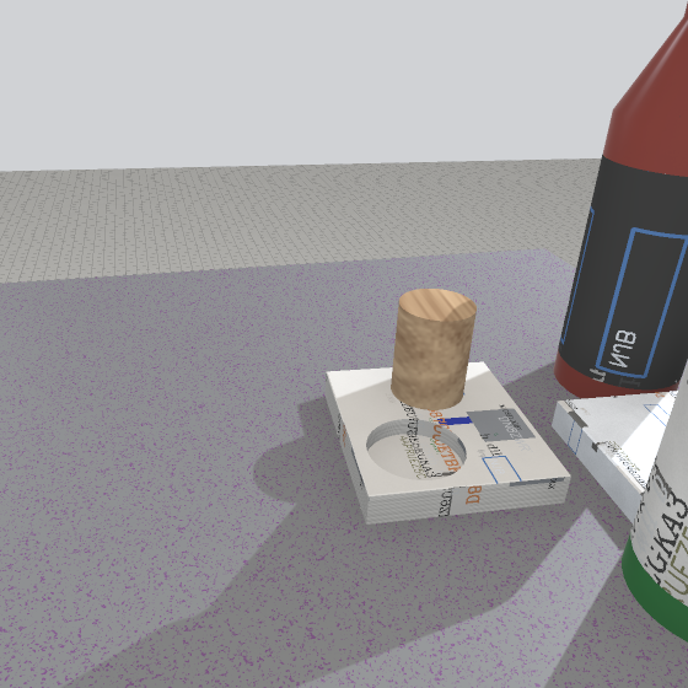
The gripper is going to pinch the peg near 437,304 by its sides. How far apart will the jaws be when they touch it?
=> ~3.8 cm.
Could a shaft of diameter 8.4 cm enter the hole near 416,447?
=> No.
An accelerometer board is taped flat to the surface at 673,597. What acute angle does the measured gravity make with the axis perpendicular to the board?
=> ~89°.
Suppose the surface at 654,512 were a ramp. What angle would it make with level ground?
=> ~90°.
